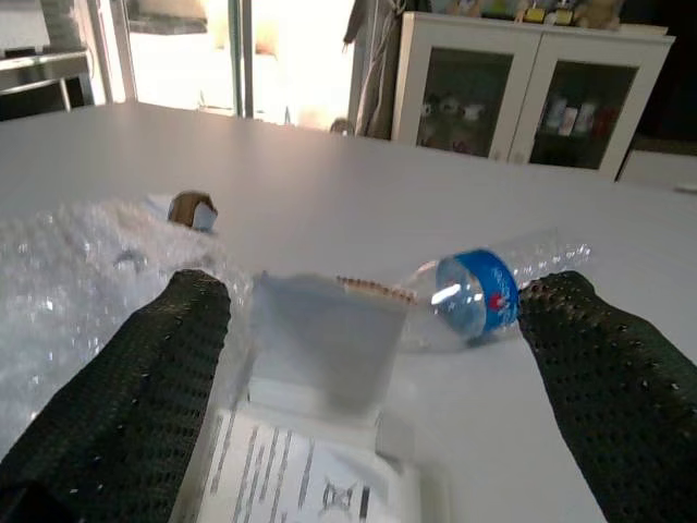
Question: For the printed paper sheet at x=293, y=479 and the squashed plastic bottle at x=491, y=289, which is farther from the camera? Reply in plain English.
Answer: The squashed plastic bottle.

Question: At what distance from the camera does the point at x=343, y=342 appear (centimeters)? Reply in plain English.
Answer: Its depth is about 16.6 centimetres.

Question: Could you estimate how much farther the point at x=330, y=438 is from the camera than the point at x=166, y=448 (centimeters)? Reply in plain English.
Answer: Just about 9.1 centimetres.

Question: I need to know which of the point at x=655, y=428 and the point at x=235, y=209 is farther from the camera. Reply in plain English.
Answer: The point at x=235, y=209 is more distant.

